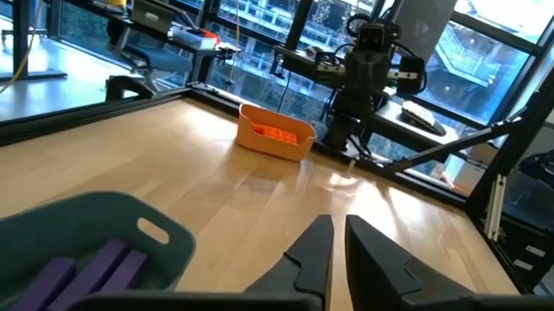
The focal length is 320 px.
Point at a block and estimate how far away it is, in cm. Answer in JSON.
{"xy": [92, 277], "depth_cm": 22.7}
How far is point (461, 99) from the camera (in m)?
3.400
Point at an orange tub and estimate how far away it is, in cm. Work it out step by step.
Position in the image: (276, 150)
Edge pixels: (238, 123), (311, 144)
Size in the image = sqrt((311 - 238)^2 + (144 - 123)^2) = 76 px
Physical size ≈ 14.1 cm
Distance from the camera = focal length * physical size / size in the image = 320 * 14.1 / 76 = 59.4 cm
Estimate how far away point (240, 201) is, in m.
0.435
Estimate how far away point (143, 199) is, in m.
0.363
